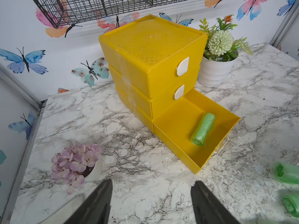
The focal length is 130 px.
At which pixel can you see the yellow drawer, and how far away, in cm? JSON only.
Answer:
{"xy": [153, 50], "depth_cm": 26.1}

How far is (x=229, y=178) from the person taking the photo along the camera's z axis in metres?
0.313

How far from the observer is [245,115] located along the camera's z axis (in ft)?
1.355

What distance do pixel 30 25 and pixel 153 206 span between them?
0.576 meters

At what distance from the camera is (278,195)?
0.283 metres

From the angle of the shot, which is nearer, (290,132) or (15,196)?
(15,196)

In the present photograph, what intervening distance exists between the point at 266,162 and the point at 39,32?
0.736m

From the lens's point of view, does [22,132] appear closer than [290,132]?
No

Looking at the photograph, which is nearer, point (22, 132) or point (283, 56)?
point (22, 132)

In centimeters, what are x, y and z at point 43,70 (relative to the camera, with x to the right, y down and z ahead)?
(-39.7, -14.4, 47.3)

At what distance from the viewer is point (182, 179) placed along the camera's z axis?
12.59 inches

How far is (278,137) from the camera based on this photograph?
14.22 inches

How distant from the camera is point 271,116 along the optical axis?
15.84 inches

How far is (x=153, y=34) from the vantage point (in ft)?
1.010

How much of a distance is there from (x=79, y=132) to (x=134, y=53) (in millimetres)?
323

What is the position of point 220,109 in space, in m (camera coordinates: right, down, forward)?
(0.212, -0.007, 0.375)

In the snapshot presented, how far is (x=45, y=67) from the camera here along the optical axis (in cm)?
46.6

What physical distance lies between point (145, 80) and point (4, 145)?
50.6 cm
